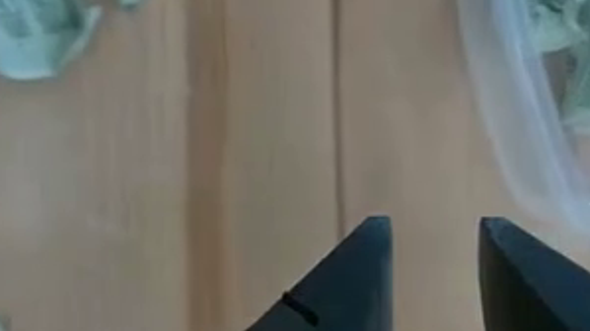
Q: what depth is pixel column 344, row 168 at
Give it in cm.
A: 19.4 centimetres, roughly.
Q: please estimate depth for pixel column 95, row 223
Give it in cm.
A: Maybe 17.9 centimetres.
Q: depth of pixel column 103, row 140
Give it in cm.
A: Close to 18.1 centimetres.
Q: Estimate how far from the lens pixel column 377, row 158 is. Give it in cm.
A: Close to 19.7 centimetres.
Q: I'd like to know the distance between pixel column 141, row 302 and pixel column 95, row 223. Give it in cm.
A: Roughly 2.4 centimetres.
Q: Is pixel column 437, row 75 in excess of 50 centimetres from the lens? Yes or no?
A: No.
